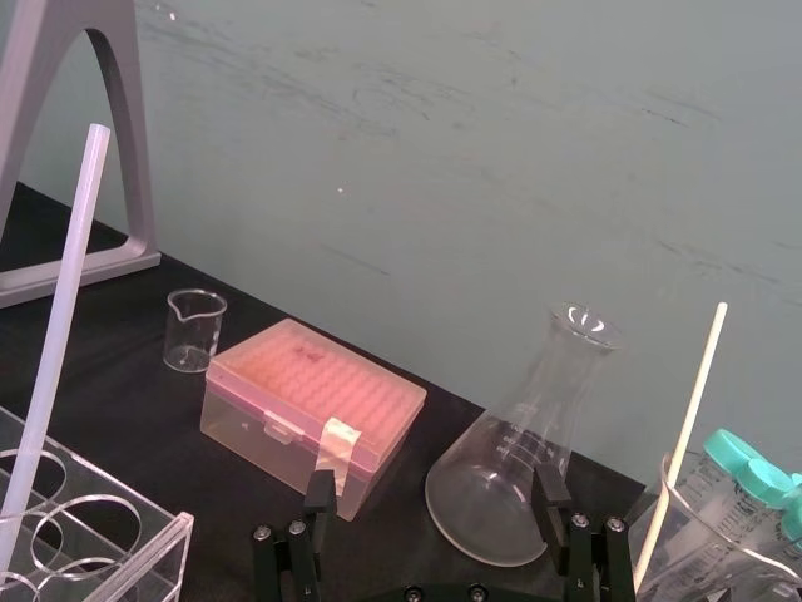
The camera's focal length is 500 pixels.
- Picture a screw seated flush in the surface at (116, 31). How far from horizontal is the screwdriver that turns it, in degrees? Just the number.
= 2
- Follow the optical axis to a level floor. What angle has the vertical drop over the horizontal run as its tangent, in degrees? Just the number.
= 24
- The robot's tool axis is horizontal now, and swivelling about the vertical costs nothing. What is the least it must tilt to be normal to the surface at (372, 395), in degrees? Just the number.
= 89
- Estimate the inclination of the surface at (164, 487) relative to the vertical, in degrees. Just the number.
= 90
